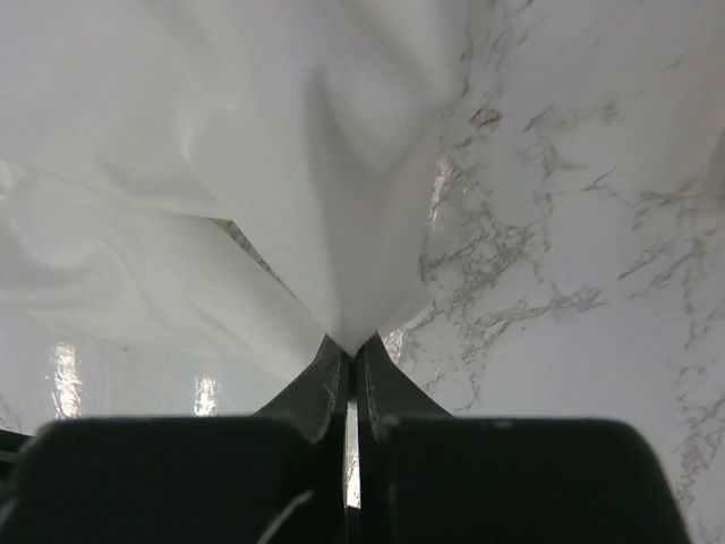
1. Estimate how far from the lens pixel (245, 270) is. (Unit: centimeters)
20.1 cm
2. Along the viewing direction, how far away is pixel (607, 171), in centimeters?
18.8 cm
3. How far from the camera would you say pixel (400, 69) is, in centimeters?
17.3 cm
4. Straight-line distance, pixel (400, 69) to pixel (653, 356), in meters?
0.183 m
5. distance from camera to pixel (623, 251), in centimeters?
19.9 cm
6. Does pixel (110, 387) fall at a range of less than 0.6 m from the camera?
Yep
